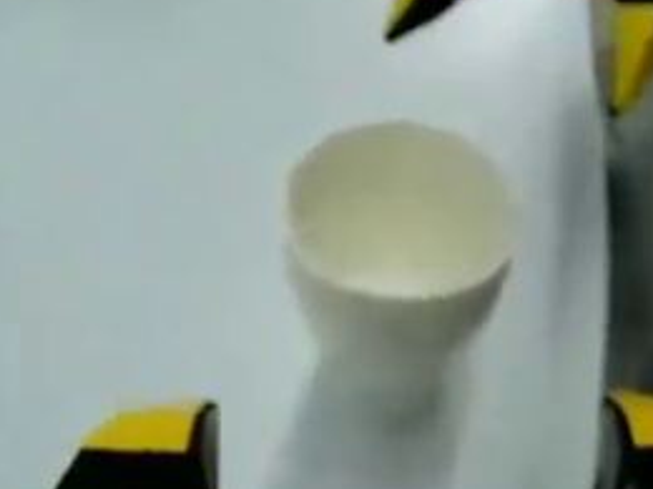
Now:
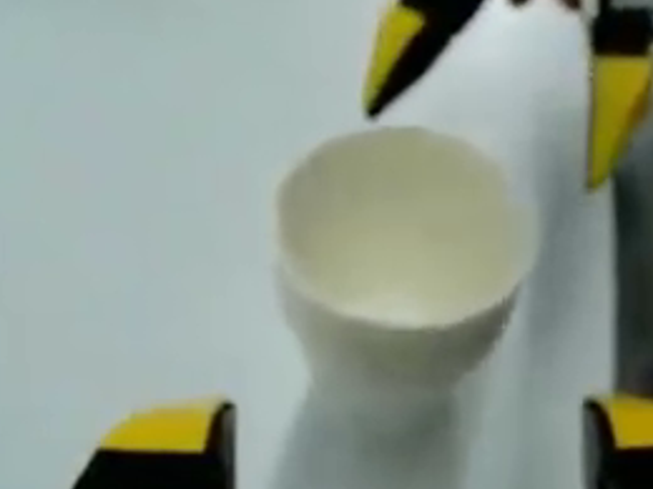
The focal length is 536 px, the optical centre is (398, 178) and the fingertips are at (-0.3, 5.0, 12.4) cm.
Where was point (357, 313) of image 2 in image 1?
[362, 286]
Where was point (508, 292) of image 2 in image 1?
[502, 262]
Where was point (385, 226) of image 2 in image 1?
[387, 210]
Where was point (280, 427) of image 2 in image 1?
[287, 404]
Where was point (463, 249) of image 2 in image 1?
[461, 224]
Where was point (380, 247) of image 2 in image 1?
[385, 222]
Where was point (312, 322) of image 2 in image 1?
[320, 297]
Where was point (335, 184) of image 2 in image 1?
[342, 169]
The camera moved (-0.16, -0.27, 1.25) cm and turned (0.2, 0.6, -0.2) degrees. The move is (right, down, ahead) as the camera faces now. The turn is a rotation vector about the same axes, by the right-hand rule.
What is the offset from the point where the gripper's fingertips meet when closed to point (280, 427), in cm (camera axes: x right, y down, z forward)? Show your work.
In image 1: (287, 404)
Lens distortion: too large to triangulate
Depth by eye ~ 20.6 cm
Right of the camera ~ -5.0 cm
Down from the camera ~ 10.6 cm
From the fingertips = (right, down, depth) - fingertips = (-5.0, 10.6, 20.6) - (-0.3, 5.0, 12.4) = (-4.7, 5.6, 8.2) cm
Is that point where the fingertips would close? no
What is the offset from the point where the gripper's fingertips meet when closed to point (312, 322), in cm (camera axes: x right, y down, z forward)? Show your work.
In image 1: (320, 297)
Lens distortion: small
Without the rotation = (320, 297) rotated by (-0.2, -0.6, 0.2) degrees = (314, 299)
Parallax in y = 299 - 322 = -23 px
Pixels from centre = 299 - 178 = 121 px
Depth = (focal length * move down - pixels from centre * move ahead) / parallax = (536 * (-0.27) - 121 * 1.25) / (-23) = (-144.72 - 151.25) / (-23) = -295.97 / (-23) = 12.9 cm
Right of the camera = (x - centre x) * depth / focal length = (312 - 398) * 12.9 / 536 = -2.1 cm
Down from the camera = (y - centre y) * depth / focal length = (322 - 178) * 12.9 / 536 = 3.5 cm
From the fingertips = (right, down, depth) - fingertips = (-2.1, 3.5, 12.9) - (-0.3, 5.0, 12.4) = (-1.8, -1.5, 0.5) cm
Is that point where the fingertips would close? maybe
